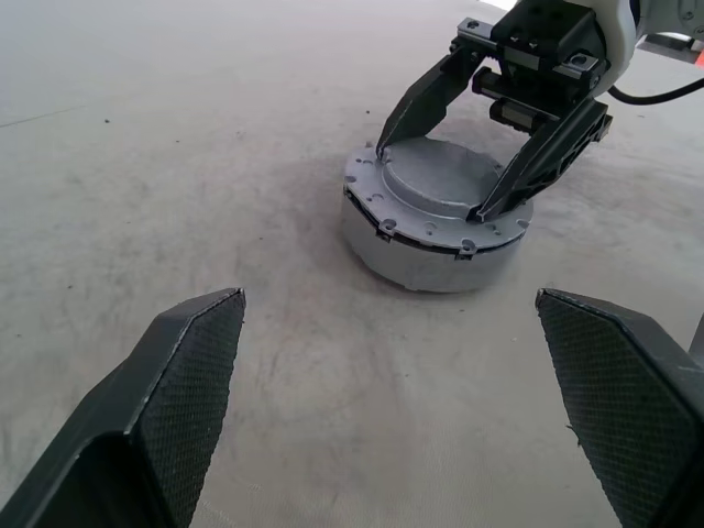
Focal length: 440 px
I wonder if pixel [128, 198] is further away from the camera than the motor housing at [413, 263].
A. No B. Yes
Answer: B. Yes
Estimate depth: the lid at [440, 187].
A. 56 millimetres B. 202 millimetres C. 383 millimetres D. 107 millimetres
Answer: B. 202 millimetres
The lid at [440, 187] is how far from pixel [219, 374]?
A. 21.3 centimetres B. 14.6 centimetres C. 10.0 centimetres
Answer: B. 14.6 centimetres
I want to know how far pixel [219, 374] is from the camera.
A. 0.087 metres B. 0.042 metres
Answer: A. 0.087 metres
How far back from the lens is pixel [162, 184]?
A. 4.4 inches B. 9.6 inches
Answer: B. 9.6 inches
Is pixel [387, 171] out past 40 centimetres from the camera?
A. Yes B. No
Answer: B. No
